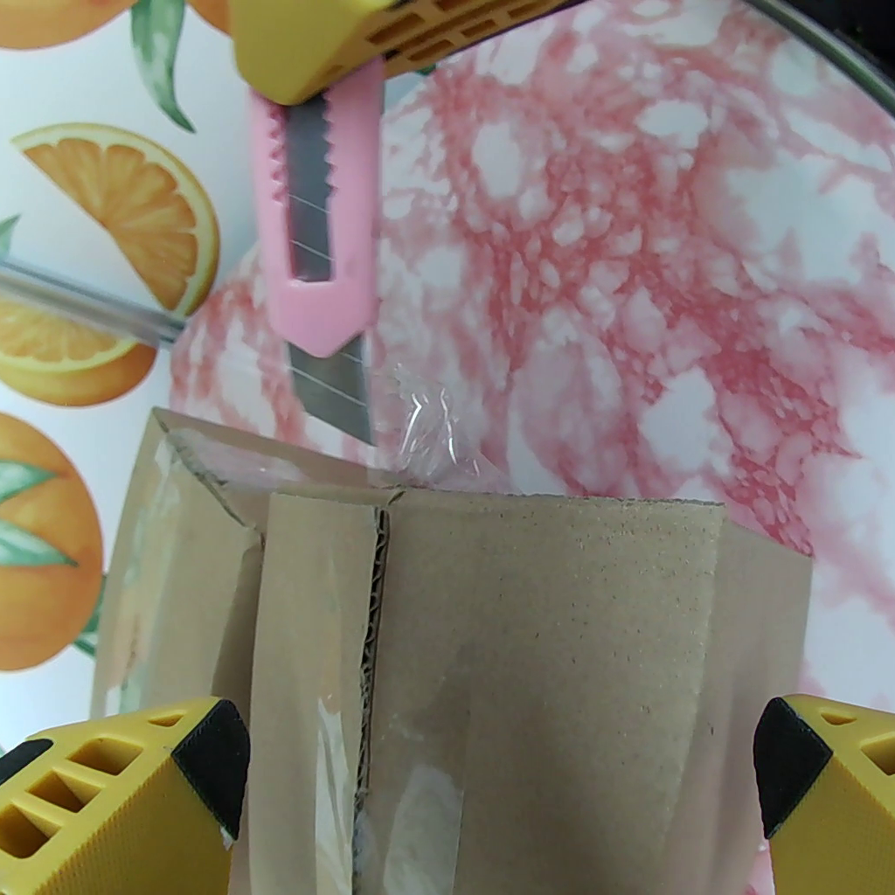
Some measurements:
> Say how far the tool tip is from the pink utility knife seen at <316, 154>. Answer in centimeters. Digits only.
10.7
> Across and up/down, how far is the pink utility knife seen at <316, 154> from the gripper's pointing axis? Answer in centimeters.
2.7 left / 8.8 up
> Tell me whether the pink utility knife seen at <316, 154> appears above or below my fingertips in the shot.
above
